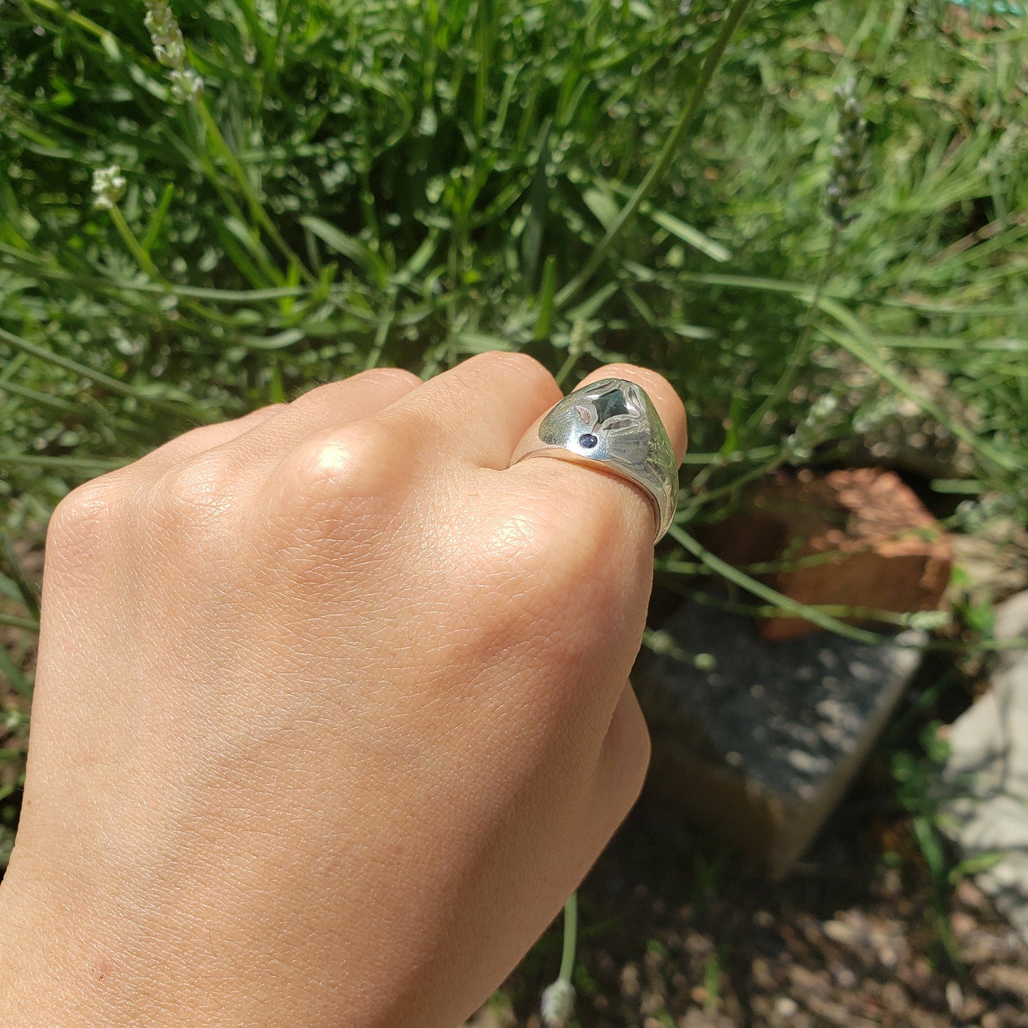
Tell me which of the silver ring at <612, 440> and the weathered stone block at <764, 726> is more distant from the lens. the weathered stone block
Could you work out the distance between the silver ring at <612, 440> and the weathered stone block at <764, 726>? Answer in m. 0.251 m
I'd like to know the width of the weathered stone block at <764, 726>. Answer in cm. 9.3 cm
